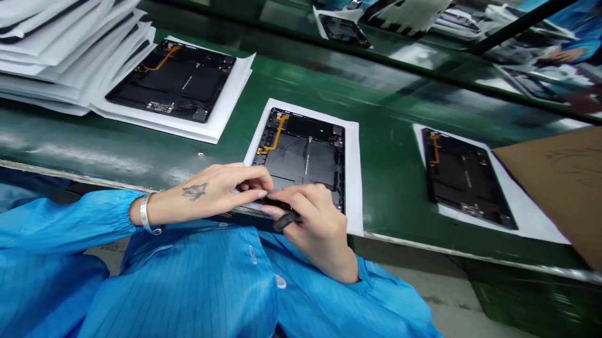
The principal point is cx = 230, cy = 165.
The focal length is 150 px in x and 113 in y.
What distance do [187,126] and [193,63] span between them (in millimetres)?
195

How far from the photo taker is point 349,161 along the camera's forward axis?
0.261 meters

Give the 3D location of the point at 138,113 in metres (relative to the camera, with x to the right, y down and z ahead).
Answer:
(-0.140, -0.105, 0.226)

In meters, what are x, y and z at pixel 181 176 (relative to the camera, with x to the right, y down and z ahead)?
(-0.071, 0.021, 0.212)

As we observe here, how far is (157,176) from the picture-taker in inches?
8.16

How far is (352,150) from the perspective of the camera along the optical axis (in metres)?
0.274

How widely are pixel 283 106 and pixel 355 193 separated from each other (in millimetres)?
241

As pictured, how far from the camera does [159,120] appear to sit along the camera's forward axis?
0.747 ft

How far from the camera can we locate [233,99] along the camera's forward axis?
257 millimetres

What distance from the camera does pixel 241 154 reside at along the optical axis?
9.54 inches

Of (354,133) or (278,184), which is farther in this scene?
(354,133)

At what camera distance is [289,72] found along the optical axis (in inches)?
14.80

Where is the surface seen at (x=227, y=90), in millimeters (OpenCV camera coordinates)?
(-7, -177, 266)

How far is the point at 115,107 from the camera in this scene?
0.735ft

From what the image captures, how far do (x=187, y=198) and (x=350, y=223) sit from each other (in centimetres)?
23.4

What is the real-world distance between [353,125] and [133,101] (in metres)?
0.406

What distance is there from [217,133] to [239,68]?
0.659 feet

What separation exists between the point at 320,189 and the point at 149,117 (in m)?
0.267

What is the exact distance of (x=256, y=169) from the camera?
0.160 meters
